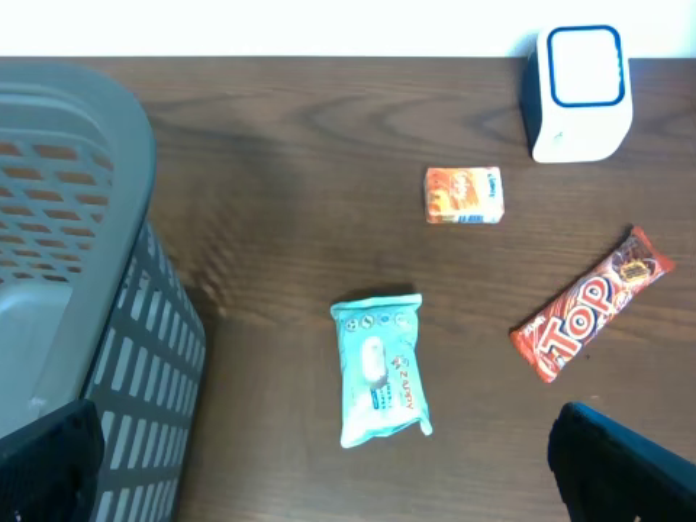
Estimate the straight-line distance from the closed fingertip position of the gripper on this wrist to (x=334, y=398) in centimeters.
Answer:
34.6

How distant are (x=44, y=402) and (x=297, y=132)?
444 mm

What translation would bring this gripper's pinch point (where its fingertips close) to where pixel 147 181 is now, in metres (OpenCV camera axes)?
(-0.077, -0.067, 0.095)

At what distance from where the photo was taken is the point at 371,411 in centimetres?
39.6

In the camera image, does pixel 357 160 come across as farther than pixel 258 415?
Yes

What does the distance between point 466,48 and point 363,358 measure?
0.41 metres

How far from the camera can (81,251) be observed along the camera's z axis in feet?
1.22

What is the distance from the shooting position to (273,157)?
1.759 feet

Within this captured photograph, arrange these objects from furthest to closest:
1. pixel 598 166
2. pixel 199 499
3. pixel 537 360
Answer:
pixel 598 166 > pixel 537 360 > pixel 199 499

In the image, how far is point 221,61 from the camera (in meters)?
0.60

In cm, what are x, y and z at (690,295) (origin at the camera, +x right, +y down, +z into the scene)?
(32.8, 3.3, 46.7)

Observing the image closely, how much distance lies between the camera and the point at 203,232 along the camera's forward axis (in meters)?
0.50

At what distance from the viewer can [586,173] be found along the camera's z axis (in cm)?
52.3

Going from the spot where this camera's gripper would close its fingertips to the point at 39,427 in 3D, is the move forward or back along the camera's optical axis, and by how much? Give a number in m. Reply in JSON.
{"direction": "back", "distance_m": 0.018}

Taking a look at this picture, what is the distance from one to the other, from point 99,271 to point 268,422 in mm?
285

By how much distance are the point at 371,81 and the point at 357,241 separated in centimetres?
21.8

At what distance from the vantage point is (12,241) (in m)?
0.36

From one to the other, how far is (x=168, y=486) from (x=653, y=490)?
14.49 inches

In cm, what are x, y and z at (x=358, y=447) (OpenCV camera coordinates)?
(0.9, 16.3, 41.3)

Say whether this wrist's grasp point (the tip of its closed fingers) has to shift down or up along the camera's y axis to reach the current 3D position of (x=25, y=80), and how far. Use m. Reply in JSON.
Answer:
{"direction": "up", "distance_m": 0.120}

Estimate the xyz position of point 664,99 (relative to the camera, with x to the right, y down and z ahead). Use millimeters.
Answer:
(367, -188, 564)

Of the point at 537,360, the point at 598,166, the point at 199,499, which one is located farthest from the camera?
the point at 598,166

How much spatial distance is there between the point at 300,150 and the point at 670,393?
43.4 centimetres

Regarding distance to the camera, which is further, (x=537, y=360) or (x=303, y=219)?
(x=303, y=219)

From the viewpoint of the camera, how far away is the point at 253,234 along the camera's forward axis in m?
0.50

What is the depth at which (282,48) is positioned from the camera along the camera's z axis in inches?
23.25
